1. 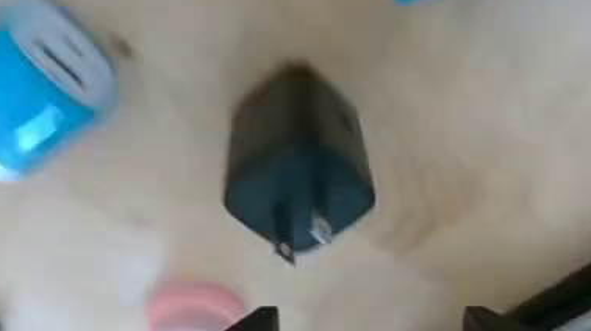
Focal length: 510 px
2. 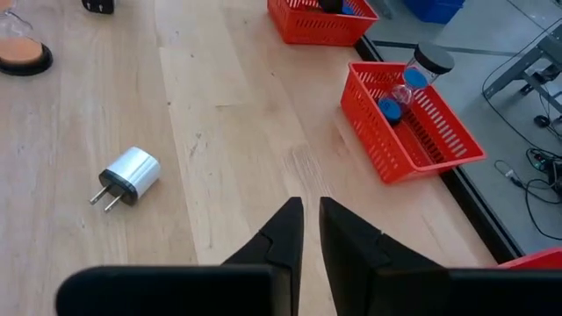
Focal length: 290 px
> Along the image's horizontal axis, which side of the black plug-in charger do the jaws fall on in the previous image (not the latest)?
Right.
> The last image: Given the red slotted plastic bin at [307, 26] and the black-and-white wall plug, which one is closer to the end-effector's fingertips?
The black-and-white wall plug.
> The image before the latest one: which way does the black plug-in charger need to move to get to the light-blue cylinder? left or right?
Left.
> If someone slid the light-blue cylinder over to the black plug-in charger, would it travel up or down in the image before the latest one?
Down.
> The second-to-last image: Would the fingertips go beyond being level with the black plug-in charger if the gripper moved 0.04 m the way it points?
Yes.
